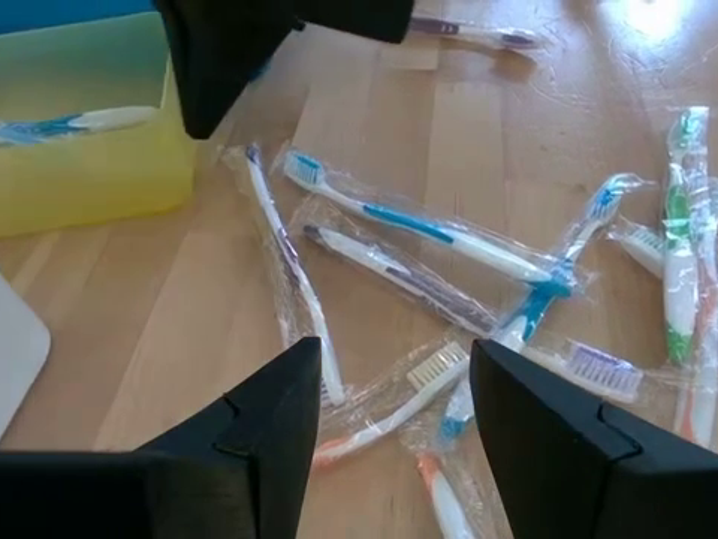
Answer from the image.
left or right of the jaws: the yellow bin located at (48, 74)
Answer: left
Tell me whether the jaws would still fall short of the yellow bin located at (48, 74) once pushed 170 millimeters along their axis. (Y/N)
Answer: Y
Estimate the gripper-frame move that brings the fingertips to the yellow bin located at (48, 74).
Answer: 220 millimeters to the left, 72 millimeters up and 263 millimeters forward
